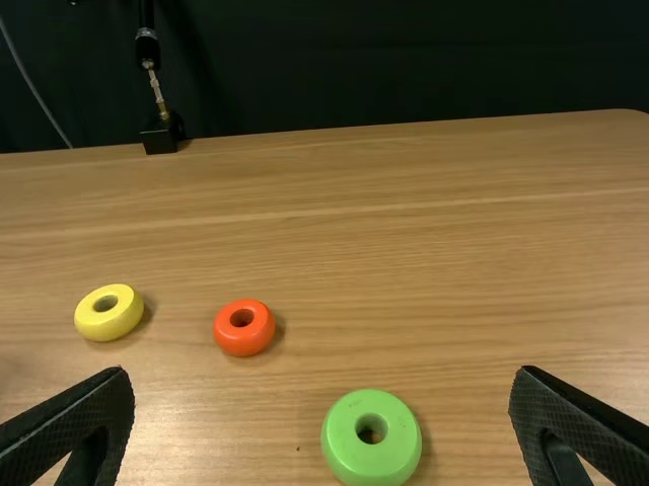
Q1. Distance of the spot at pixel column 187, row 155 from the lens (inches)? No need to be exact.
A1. 22 inches.

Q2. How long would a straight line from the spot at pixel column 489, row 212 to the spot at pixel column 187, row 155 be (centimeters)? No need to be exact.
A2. 41 centimeters.

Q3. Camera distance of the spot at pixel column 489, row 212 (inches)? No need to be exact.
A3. 16 inches.

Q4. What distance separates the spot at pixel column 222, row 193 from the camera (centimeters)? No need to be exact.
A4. 46 centimeters.

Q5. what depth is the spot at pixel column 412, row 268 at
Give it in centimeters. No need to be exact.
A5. 34 centimeters.

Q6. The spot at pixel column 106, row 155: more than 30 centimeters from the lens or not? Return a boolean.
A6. True

